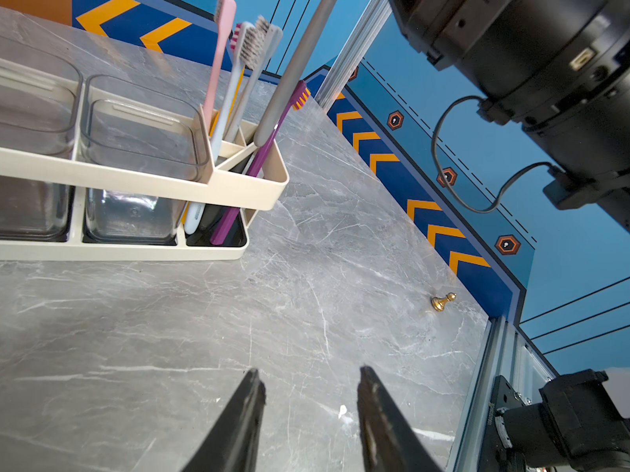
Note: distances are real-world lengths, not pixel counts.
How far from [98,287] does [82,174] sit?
98mm

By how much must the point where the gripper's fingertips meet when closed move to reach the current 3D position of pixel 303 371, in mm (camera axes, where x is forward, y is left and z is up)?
(175, 11, -80)

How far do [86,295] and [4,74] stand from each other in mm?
146

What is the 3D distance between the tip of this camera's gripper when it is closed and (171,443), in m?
0.158

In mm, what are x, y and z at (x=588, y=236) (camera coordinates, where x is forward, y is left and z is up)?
(524, -535, -1)

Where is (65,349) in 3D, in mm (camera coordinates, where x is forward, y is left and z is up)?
(180, 171, -73)

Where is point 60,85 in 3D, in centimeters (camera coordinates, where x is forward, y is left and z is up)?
(17.3, 17.0, 9.4)

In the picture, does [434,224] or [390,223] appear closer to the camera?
[390,223]

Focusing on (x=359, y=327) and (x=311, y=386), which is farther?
(x=359, y=327)

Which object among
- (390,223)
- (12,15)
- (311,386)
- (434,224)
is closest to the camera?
(311,386)

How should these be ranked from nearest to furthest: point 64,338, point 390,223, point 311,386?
1. point 64,338
2. point 311,386
3. point 390,223

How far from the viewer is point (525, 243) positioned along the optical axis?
588 mm

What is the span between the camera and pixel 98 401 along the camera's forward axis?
176 mm

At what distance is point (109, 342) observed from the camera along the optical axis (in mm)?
196

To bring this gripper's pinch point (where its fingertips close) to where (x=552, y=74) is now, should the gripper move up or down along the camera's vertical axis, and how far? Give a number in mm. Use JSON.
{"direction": "up", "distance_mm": 118}

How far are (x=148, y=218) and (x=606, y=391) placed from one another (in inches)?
19.58

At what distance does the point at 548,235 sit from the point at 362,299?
0.464 meters

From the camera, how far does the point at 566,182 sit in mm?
151

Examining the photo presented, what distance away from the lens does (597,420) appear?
11.51 inches

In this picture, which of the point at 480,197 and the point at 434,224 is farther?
the point at 434,224

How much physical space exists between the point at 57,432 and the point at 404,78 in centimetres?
81.5

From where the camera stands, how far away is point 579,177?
144mm

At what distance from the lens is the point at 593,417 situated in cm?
29.5

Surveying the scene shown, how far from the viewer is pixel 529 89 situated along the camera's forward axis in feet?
0.421

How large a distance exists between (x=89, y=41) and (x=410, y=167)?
2.220 feet

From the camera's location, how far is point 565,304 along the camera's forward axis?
56.5cm

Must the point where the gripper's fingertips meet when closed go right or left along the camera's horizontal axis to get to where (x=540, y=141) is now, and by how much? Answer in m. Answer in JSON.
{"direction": "right", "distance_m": 0.123}
